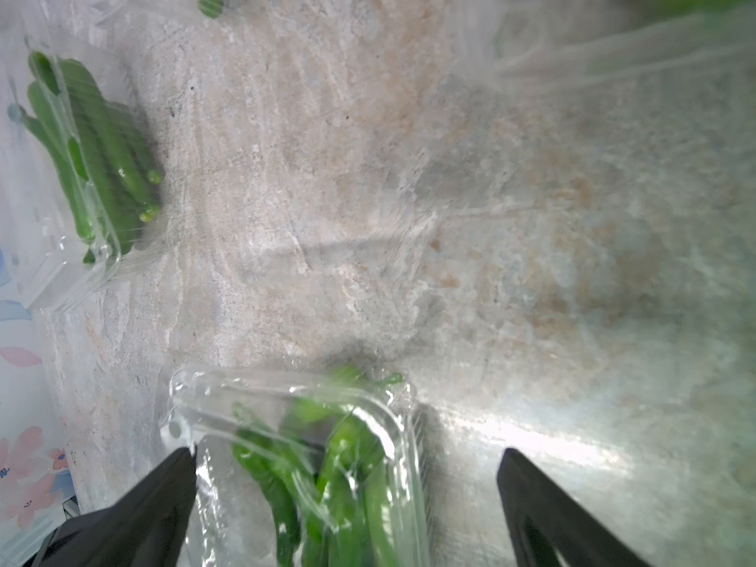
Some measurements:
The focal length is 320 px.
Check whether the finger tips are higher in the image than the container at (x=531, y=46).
no

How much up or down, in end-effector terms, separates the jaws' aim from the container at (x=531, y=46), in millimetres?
up 109

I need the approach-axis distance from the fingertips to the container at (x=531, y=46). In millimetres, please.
82

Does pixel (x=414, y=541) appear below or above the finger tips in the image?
below

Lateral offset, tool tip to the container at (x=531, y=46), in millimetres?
right 65

